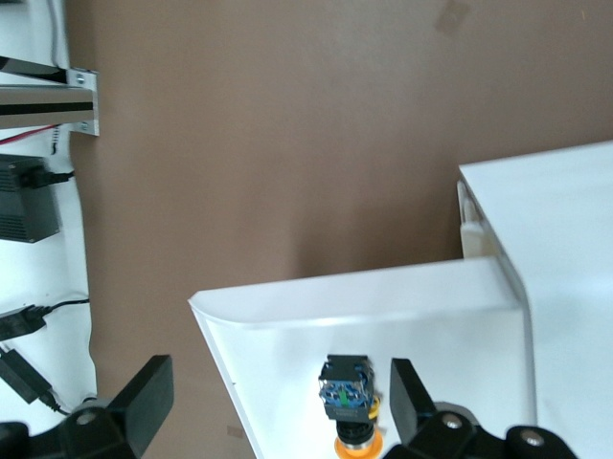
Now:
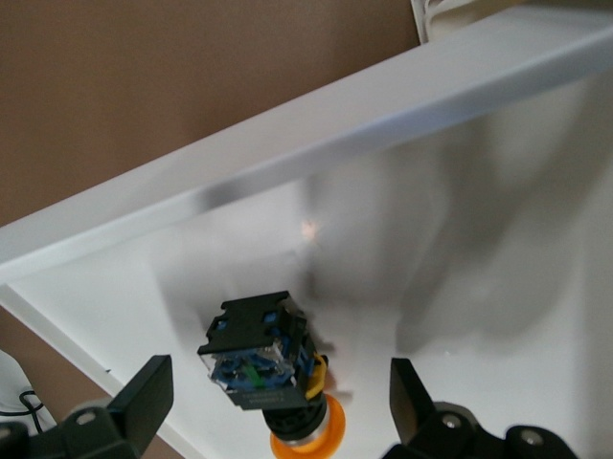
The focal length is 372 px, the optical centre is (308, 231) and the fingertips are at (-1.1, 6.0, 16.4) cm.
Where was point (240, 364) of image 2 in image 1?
[338, 389]
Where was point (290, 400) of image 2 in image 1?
[360, 416]
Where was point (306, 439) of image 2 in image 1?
[358, 446]
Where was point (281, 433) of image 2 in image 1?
[346, 438]
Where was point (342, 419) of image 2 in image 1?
[380, 442]
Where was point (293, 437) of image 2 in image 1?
[352, 442]
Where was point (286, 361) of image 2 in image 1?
[364, 392]
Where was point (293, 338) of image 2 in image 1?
[368, 381]
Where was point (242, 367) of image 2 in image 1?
[338, 391]
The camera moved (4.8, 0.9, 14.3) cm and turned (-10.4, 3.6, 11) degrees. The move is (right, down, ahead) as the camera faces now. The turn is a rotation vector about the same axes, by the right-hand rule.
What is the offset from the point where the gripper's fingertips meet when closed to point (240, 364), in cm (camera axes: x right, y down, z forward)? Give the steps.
In image 1: (338, 389)
Lens distortion: small
Corrected for the turn = (338, 389) rotated by (10.4, -3.6, -11) degrees = (335, 308)
Shift in x = 335 - 240 = 95 px
Pixels from centre = 335 - 308 = 27 px
Depth = (focal length * move right - pixels from centre * move ahead) / shift = (372 * 4.8 - 27 * 14.3) / 95 = (1785.6 - 386.1) / 95 = 1399.5 / 95 = 14.7 cm
Right of the camera = (x - centre x) * depth / focal length = (240 - 308) * 14.7 / 372 = -2.7 cm
Down from the camera = (y - centre y) * depth / focal length = (364 - 231) * 14.7 / 372 = 5.3 cm
Offset = (right, down, depth) - fingertips = (-2.7, 5.3, 14.7) - (-1.1, 6.0, 16.4) = (-1.6, -0.7, -1.7) cm
Would the fingertips close on that exact spot? yes
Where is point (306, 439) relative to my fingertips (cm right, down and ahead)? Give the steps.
In image 1: (358, 446)
Lens distortion: small
Corrected for the turn = (358, 446) rotated by (10.4, -3.6, -11) degrees = (362, 353)
Shift in y = 353 - 439 = -86 px
Pixels from centre = 353 - 231 = 122 px
Depth = (focal length * move down - pixels from centre * move ahead) / shift = (372 * 0.9 - 122 * 14.3) / (-86) = (334.8 - 1744.6) / (-86) = -1409.8 / (-86) = 16.4 cm
Right of the camera = (x - centre x) * depth / focal length = (306 - 308) * 16.4 / 372 = -0.1 cm
Down from the camera = (y - centre y) * depth / focal length = (439 - 231) * 16.4 / 372 = 9.2 cm
Offset = (right, down, depth) - fingertips = (-0.1, 9.2, 16.4) - (-1.1, 6.0, 16.4) = (1.0, 3.2, 0.0) cm
Would the fingertips close on that exact spot? no
